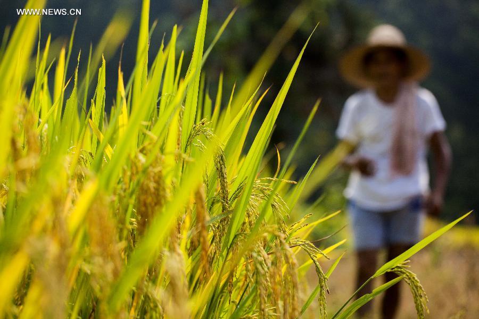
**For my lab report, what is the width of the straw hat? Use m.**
Just about 0.39m.

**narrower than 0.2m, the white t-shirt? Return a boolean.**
False

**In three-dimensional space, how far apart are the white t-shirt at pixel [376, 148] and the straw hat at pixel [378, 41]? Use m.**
About 0.51m apart.

